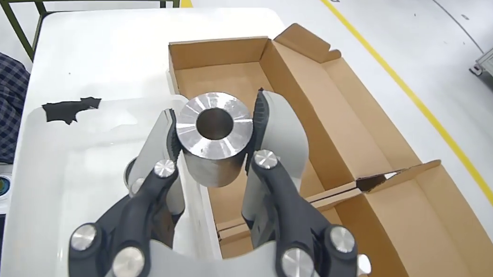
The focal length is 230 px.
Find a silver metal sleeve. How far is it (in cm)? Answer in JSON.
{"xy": [214, 127], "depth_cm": 12.6}
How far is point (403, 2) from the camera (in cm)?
257.8
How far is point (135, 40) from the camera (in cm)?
49.8
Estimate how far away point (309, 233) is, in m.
0.065
